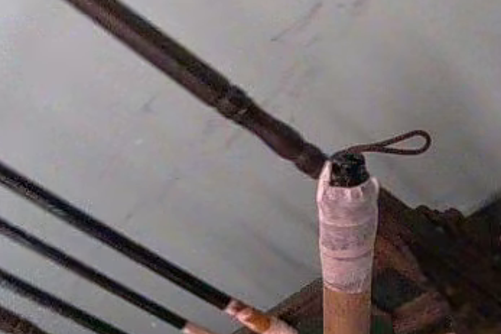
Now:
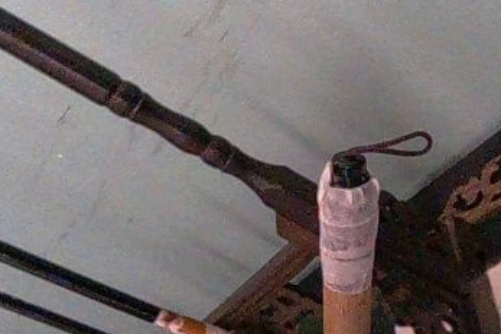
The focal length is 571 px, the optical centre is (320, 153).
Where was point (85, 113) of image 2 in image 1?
[169, 103]
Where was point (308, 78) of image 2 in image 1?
[386, 90]
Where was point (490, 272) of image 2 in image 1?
out of view
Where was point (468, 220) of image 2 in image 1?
out of view
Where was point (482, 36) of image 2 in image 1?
out of view
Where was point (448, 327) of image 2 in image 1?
out of view
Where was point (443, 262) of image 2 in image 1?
out of view
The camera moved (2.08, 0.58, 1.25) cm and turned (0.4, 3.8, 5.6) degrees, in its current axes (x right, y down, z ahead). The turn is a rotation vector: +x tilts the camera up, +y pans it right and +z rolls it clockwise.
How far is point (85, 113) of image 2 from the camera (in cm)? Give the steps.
Match in image 1: (169, 103)
Lens distortion: small
With the camera's turn undone = (169, 103) rotated by (-0.4, -3.8, -5.6) degrees = (124, 123)
Shift in x = 124 − 85 = 39 px
Pixels from centre = 124 − 320 = -196 px
Depth = (focal length × move right − pixels from centre × move ahead) ÷ shift = (571 × 2.08 − (-196) × 1.25) ÷ 39 = (1187.68 − (-245)) ÷ 39 = 1432.68 ÷ 39 = 36.7 cm
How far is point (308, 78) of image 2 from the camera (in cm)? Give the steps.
Match in image 1: (386, 90)
Lens distortion: small
With the camera's turn undone = (386, 90) rotated by (-0.4, -3.8, -5.6) degrees = (342, 90)
Shift in x = 342 − 308 = 34 px
Pixels from centre = 342 − 320 = 22 px
Depth = (focal length × move right − pixels from centre × move ahead) ÷ shift = (571 × 2.08 − 22 × 1.25) ÷ 34 = (1187.68 − 27.5) ÷ 34 = 1160.18 ÷ 34 = 34.1 cm
